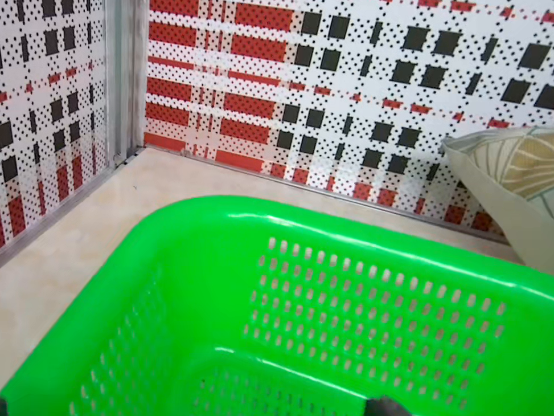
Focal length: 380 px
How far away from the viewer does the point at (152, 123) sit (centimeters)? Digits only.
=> 53.9
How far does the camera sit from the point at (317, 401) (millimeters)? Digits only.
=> 248
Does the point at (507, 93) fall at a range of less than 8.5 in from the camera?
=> Nope.
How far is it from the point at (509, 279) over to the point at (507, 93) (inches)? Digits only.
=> 11.9
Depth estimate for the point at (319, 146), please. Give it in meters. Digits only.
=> 0.529
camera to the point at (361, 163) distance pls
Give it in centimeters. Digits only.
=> 53.4
